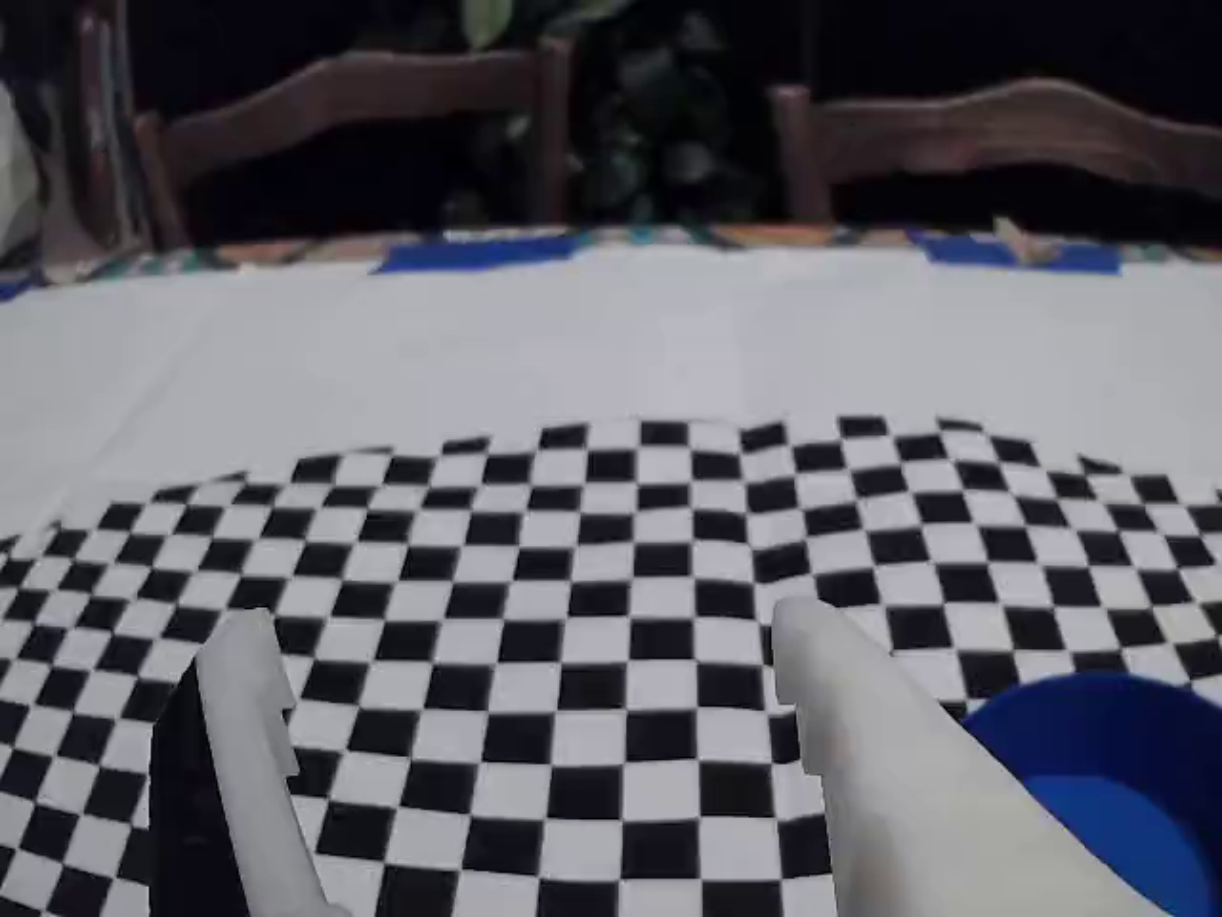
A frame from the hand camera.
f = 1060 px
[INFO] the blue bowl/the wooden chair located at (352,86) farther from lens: wooden chair
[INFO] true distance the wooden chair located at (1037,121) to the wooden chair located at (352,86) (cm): 52.9
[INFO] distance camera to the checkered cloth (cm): 30.2
